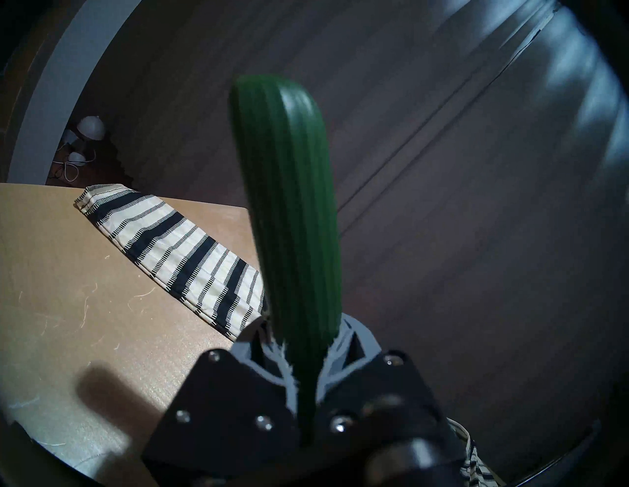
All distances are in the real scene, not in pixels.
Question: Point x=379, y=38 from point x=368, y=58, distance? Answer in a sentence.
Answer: Taking depth into account, point x=379, y=38 and point x=368, y=58 are 115 mm apart.

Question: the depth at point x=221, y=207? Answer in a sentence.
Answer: The range from the camera to point x=221, y=207 is 440 mm.

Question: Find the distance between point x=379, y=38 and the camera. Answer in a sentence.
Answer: The picture puts point x=379, y=38 at a depth of 948 mm.

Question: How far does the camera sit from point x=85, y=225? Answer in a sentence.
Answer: Seen from the camera, point x=85, y=225 lies at a depth of 195 mm.

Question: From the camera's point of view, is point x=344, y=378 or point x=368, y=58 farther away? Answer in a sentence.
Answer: Between point x=368, y=58 and point x=344, y=378, the more distant from the lens is point x=368, y=58.

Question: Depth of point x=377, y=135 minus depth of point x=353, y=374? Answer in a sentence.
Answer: Relative to the camera, point x=377, y=135 is deeper than point x=353, y=374 by 912 mm.

